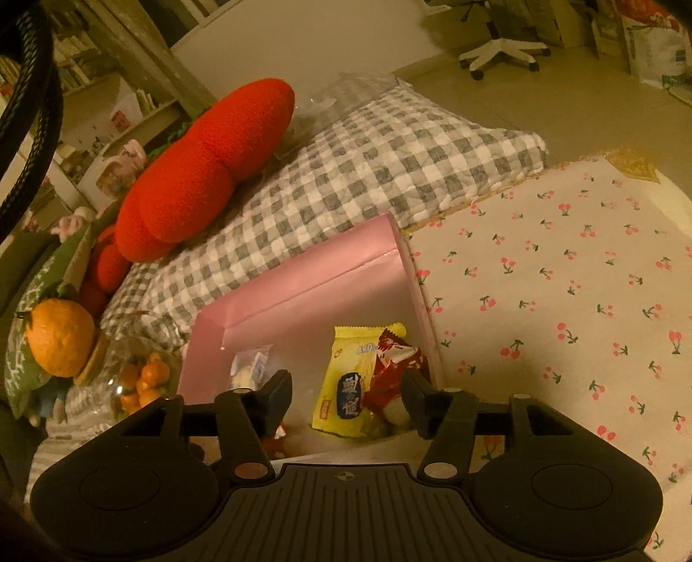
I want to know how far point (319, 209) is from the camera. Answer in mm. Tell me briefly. It's 338 millimetres away.
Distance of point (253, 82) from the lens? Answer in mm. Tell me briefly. It's roughly 392 millimetres from the lens.
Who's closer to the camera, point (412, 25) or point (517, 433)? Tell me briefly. Point (517, 433) is nearer the lens.
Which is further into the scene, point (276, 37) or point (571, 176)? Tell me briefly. Point (276, 37) is farther.
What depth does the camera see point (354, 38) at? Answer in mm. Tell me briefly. Its depth is about 1483 millimetres.
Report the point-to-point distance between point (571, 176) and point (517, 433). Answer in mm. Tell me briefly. Estimated: 312 millimetres.
